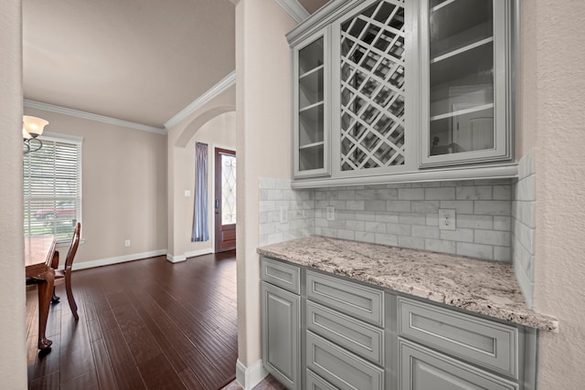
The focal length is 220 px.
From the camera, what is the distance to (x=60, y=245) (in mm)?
3721

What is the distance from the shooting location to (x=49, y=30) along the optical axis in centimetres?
201

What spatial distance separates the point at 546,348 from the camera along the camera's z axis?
62 centimetres

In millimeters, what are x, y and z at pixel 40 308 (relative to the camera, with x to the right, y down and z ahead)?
(-2033, 915, 1783)

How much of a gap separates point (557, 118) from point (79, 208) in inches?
220

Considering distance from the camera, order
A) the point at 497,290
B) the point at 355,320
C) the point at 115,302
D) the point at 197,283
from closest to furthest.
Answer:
the point at 497,290
the point at 355,320
the point at 115,302
the point at 197,283

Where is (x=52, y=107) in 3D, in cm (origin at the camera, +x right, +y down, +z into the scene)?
(-394, -144, 362)

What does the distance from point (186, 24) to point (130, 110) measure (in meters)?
2.66

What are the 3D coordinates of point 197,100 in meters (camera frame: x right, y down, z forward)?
(-1.52, -1.52, 3.54)

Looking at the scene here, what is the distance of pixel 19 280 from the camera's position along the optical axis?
2.11 feet

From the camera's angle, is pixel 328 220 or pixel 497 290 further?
pixel 328 220

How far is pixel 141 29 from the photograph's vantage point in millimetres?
2043

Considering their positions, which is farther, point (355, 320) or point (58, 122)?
point (58, 122)

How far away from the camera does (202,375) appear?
1.57m

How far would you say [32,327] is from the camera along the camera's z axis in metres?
2.11

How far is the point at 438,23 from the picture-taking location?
42.9 inches

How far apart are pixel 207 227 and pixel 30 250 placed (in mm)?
2911

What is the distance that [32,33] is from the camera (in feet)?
6.65

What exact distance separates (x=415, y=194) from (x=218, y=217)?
14.5 feet

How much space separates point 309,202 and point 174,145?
11.9 ft

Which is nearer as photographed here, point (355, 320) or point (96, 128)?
point (355, 320)

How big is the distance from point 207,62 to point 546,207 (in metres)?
3.02

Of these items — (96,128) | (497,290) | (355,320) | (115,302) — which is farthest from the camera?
(96,128)
